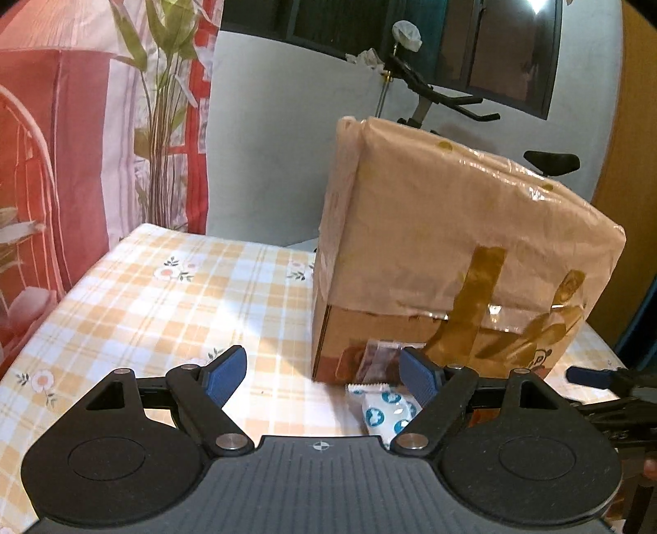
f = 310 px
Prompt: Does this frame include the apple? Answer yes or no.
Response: No.

Prompt: Point to the tall cardboard box, then give the depth in centimeters.
Response: [459, 230], 19.2 cm

Prompt: Can you measure pixel [414, 473] to pixel [129, 260], in centimeters? Leave out the unit.
Response: 45.4

